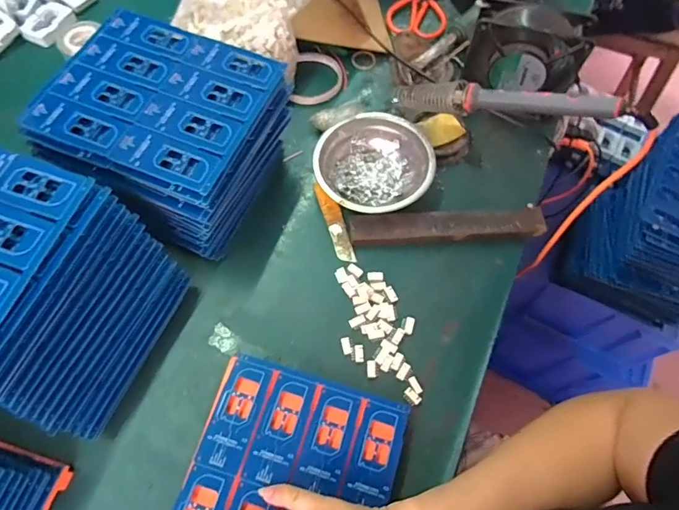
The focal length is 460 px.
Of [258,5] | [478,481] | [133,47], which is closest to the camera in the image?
[478,481]

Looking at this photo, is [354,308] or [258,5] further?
[258,5]

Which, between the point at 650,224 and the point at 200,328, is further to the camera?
the point at 650,224

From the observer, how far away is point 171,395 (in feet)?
1.386

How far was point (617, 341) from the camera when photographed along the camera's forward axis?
33.62 inches

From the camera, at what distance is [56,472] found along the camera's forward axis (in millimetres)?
375

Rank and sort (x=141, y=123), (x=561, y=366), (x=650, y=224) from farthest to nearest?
(x=561, y=366)
(x=650, y=224)
(x=141, y=123)

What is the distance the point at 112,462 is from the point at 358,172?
374 millimetres

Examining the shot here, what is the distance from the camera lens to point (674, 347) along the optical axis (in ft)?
2.600

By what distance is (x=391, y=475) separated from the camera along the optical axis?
0.374 meters

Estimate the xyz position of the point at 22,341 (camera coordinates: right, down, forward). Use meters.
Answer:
(-0.218, 0.060, 0.313)

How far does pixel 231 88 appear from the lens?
42.5 centimetres

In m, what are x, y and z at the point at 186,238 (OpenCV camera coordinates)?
(-0.152, -0.016, 0.452)

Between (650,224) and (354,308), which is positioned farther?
(650,224)

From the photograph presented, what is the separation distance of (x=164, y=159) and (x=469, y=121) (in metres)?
0.362

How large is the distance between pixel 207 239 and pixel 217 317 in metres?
0.084

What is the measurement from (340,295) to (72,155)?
27.6cm

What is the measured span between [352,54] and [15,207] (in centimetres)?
44.5

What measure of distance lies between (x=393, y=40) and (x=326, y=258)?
324mm

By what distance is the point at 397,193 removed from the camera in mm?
515

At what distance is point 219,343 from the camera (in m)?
0.447

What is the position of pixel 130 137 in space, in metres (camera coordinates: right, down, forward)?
(-0.182, -0.103, 0.397)

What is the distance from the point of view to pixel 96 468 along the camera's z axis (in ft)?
1.310
